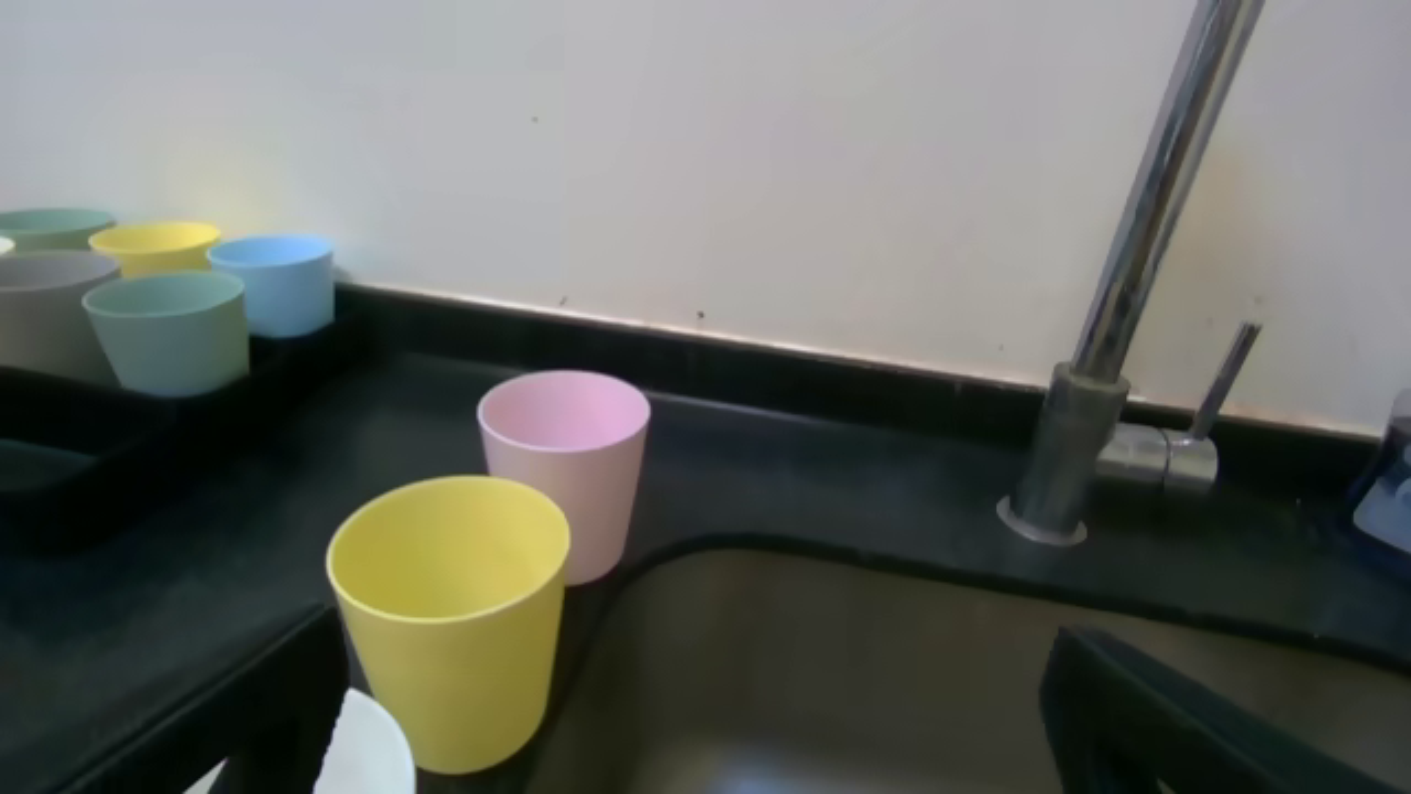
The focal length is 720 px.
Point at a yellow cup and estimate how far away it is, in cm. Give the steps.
Location: (448, 552)
Edges: (425, 482), (515, 750)
Apparent size = √((515 − 425)² + (750 − 482)²) = 283 px
True size ≈ 9.9 cm
Depth = focal length × true size ÷ apparent size = 720 × 9.9 ÷ 283 = 25.2 cm
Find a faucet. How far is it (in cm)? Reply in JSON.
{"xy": [1090, 448], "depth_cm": 37.7}
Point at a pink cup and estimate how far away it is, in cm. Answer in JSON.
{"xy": [565, 417], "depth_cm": 35.5}
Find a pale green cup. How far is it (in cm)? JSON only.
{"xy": [168, 318], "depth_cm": 37.2}
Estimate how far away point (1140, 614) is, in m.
0.367
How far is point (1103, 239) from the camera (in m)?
0.448
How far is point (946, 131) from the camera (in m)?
0.438
